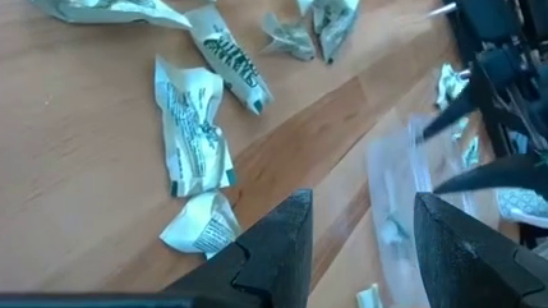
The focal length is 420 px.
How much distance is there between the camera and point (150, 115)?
176 millimetres

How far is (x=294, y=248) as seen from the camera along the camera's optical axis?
78 millimetres

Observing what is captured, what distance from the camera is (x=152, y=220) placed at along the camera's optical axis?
0.167 meters

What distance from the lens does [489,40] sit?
246 millimetres

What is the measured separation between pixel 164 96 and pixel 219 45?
0.137 ft

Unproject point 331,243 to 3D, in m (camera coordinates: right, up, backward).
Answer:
(0.035, -0.054, -0.251)

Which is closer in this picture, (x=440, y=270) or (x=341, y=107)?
(x=440, y=270)

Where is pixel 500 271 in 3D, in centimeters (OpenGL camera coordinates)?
(3.6, -1.9, -6.2)

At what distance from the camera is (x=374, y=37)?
0.374m

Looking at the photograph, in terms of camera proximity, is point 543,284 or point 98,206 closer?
point 543,284

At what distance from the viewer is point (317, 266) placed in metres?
0.237

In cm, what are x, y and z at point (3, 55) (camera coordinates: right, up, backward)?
(-8.4, 3.1, -14.1)

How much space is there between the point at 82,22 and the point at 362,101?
21.6cm

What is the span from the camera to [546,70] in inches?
9.23

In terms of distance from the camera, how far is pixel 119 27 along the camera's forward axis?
0.174 meters

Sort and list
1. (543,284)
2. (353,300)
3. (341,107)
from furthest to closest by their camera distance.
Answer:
(341,107) > (353,300) > (543,284)

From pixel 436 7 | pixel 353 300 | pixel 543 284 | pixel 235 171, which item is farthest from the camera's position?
pixel 436 7

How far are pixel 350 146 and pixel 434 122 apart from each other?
0.064 m

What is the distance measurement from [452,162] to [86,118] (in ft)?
1.361

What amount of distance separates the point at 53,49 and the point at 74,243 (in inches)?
2.63

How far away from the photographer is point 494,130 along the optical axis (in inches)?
25.81

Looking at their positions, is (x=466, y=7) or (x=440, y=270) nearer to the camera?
(x=440, y=270)

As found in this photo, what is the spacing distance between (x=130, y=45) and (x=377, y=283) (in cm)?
21.4
